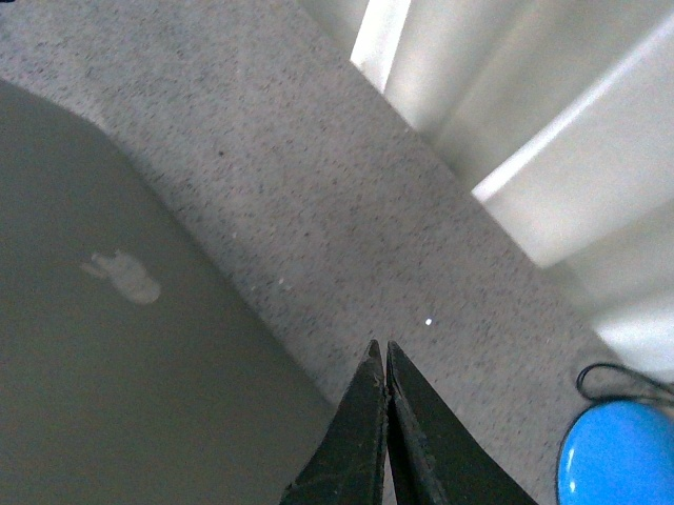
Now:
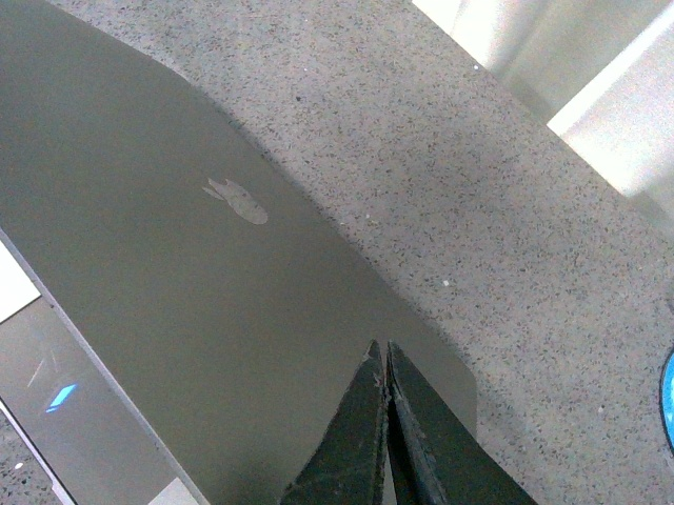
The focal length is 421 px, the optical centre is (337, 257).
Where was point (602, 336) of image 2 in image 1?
[507, 410]
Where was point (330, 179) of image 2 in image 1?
[245, 240]
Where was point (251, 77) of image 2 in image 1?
[173, 127]
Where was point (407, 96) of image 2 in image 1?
[334, 156]
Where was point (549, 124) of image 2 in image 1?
[472, 192]
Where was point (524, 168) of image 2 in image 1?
[445, 236]
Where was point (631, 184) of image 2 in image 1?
[545, 256]
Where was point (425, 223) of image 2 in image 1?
[340, 290]
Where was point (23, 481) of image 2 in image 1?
out of view
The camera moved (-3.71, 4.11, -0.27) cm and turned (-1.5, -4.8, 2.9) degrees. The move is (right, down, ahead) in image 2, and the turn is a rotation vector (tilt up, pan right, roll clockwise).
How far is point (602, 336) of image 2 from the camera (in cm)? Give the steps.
Same point in image 1: (507, 410)
Lens distortion: small
Corrected for the turn = (507, 410) rotated by (1.5, 4.8, -2.9) degrees = (555, 393)
Shift in y = 393 - 336 = 57 px
Pixels from centre = 393 - 257 = 136 px
Depth = (focal length × move down - pixels from centre × move ahead) / shift = (421 × 4.11 - 136 × (-0.27)) / 57 = (1730.31 - (-36.72)) / 57 = 1767.03 / 57 = 31.0 cm
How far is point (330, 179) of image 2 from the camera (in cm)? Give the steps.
Same point in image 1: (245, 240)
Lens distortion: small
Corrected for the turn = (245, 240) rotated by (1.5, 4.8, -2.9) degrees = (280, 233)
Shift in y = 233 - 179 = 54 px
Pixels from centre = 233 - 257 = -24 px
Depth = (focal length × move down - pixels from centre × move ahead) / shift = (421 × 4.11 - (-24) × (-0.27)) / 54 = (1730.31 - 6.48) / 54 = 1723.83 / 54 = 31.9 cm
